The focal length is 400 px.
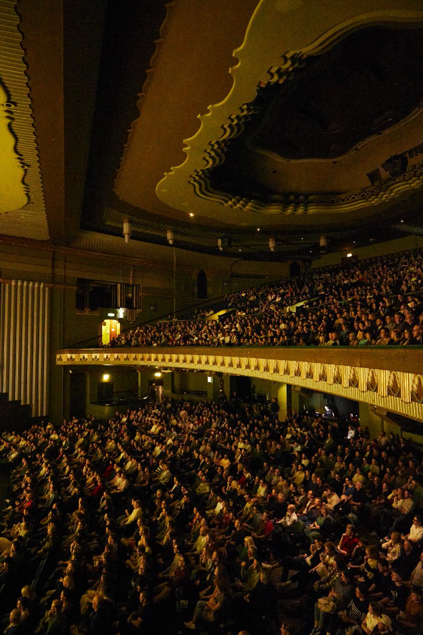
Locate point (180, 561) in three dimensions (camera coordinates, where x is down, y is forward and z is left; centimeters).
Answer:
(309, 513, 39)

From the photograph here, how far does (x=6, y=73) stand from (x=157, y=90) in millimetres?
2210

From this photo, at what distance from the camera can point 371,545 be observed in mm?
4723

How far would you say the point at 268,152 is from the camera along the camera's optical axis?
947cm

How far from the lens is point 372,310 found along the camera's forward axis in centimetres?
765

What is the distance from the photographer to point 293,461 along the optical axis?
8.84m

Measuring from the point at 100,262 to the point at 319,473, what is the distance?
13.1 meters

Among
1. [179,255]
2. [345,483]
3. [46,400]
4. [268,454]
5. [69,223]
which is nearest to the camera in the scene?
[345,483]

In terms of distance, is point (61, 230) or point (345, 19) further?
point (61, 230)

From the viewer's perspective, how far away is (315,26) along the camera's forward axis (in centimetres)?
523

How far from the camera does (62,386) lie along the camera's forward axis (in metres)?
16.2

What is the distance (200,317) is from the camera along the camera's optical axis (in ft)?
57.5

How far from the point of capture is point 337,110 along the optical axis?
8.20m

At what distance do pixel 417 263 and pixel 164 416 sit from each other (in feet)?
30.4

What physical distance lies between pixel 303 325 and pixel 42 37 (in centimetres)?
670

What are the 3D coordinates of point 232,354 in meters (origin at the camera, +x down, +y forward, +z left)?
(0.92, 10.09, -0.53)

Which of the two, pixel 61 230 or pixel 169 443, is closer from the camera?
pixel 169 443

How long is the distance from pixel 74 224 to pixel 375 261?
11302 millimetres

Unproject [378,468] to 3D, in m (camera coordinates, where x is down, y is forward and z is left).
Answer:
(2.67, 7.18, -2.96)

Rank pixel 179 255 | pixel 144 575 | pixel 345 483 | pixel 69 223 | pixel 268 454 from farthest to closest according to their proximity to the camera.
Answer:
pixel 179 255 > pixel 69 223 > pixel 268 454 > pixel 345 483 > pixel 144 575

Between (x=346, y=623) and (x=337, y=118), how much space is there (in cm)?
852

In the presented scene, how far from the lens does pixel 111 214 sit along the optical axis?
13219 millimetres

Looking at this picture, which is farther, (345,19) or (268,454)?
(268,454)
